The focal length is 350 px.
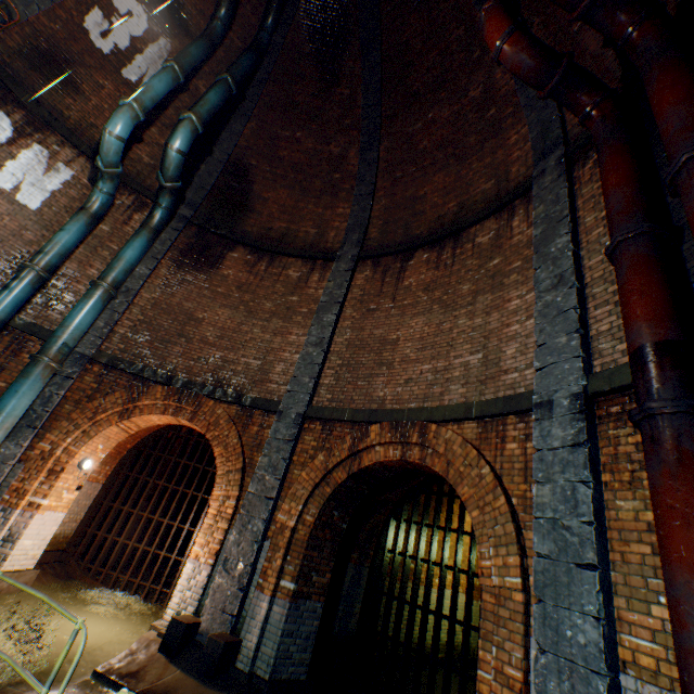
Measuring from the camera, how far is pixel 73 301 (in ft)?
28.3

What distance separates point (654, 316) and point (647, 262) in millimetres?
665

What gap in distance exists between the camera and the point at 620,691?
2850mm

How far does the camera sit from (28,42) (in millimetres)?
8711

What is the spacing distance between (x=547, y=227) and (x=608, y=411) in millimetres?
3502

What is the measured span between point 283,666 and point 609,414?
6232 mm

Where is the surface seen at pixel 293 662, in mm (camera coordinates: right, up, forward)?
(-897, -5262, 5797)

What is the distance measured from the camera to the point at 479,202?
854 cm

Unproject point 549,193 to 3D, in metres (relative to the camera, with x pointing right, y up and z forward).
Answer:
(3.69, 2.80, 6.32)

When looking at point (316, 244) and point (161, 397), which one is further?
point (316, 244)

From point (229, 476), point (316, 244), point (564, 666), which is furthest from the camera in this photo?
point (316, 244)

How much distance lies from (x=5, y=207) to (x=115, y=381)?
15.7 feet

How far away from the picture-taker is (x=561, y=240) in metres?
5.52

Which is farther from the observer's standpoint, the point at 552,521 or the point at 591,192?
the point at 591,192

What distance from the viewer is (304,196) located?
11891 mm

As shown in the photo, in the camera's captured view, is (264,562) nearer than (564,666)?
No

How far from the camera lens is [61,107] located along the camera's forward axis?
927 cm

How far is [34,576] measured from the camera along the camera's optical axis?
23.7 ft

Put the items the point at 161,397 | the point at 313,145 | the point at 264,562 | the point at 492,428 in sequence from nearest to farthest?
the point at 492,428
the point at 264,562
the point at 161,397
the point at 313,145

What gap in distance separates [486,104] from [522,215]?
4.36m

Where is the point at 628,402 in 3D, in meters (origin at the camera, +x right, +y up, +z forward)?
(3.04, -0.60, 3.75)

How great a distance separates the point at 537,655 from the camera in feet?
10.9

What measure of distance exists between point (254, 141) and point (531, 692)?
14.5 m
